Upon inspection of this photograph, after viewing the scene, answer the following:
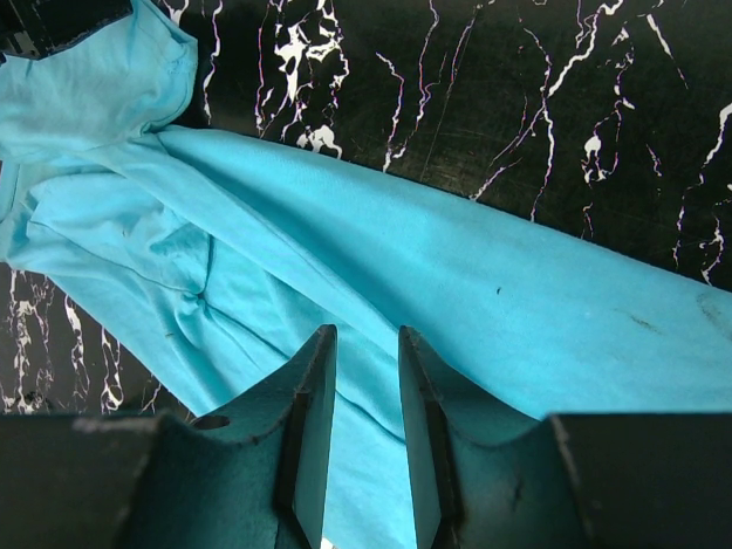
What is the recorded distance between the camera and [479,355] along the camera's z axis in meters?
0.218

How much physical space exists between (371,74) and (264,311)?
150 mm

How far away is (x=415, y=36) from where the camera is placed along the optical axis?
21.7 cm

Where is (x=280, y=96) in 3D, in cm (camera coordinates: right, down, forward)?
(-4.8, -10.1, 26.0)

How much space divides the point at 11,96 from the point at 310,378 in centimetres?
39.6

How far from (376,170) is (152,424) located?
21.3 centimetres

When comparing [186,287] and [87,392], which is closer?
[186,287]

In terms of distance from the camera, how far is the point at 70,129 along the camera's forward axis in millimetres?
310

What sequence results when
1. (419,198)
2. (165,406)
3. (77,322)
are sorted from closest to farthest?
(419,198), (165,406), (77,322)

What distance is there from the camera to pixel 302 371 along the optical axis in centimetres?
10.3

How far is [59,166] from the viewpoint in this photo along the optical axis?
0.354 metres

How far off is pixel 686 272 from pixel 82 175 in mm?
378

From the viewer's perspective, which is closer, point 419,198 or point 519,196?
point 519,196

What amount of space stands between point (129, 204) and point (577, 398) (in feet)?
0.981

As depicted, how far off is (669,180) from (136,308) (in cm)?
33.4

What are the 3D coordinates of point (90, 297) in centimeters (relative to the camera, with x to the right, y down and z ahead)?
(-22.2, 1.9, 37.0)

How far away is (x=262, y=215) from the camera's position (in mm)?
247

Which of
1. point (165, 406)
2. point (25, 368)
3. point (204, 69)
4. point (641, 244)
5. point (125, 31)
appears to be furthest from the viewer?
point (25, 368)

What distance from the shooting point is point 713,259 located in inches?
6.77

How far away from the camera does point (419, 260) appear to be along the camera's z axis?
226 mm

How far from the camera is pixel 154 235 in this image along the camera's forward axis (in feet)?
0.947

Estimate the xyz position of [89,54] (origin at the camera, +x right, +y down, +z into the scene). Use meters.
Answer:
(-0.201, -0.160, 0.333)

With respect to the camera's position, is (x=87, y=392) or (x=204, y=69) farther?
(x=87, y=392)
